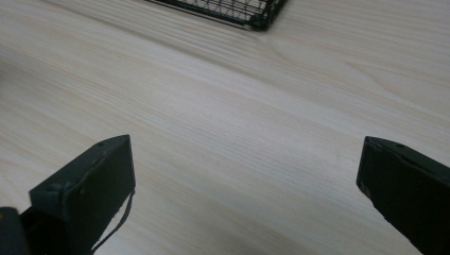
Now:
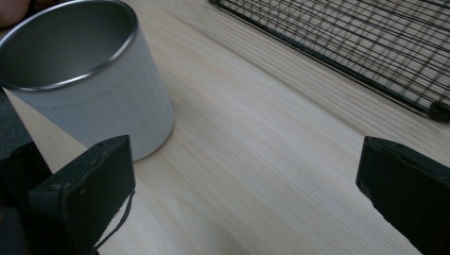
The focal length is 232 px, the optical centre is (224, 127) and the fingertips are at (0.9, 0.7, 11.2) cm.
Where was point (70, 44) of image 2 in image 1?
out of view
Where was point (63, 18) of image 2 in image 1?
out of view
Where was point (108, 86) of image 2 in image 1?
out of view
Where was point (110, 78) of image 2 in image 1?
out of view
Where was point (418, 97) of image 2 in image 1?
[239, 13]
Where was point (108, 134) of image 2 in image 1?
out of view
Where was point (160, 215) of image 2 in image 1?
out of view
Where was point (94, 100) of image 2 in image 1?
out of view
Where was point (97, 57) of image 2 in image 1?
out of view
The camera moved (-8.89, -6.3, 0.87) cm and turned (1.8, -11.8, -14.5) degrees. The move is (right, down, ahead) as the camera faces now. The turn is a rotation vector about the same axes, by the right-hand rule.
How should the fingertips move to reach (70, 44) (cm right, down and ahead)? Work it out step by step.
In image 1: out of view, so can't triangulate
Depth ≈ 17.5 cm
Right of the camera ≈ -11.8 cm
Down from the camera ≈ -6.4 cm
Offset = (right, down, depth) - fingertips = (-11.8, -6.4, 17.5) - (0.9, 0.7, 11.2) = (-12.7, -7.1, 6.3) cm
Between the fingers? no
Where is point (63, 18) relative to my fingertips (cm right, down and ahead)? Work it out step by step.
In image 1: out of view, so can't triangulate
Depth ≈ 16.5 cm
Right of the camera ≈ -11.6 cm
Down from the camera ≈ -7.8 cm
Offset = (right, down, depth) - fingertips = (-11.6, -7.8, 16.5) - (0.9, 0.7, 11.2) = (-12.5, -8.5, 5.3) cm
Between the fingers? no
